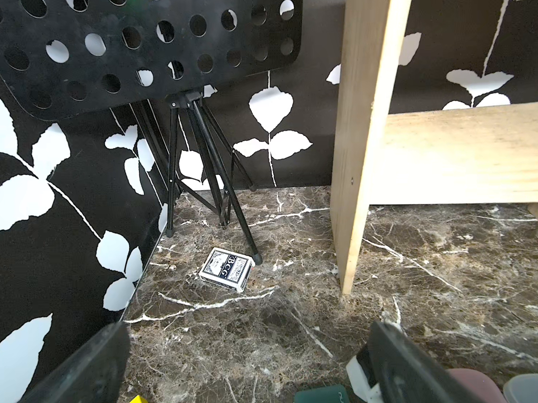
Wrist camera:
gap between jaw tips and the small patterned card box @ 227,269?
a: 389 mm b: 255 mm c: 594 mm d: 908 mm
=> a
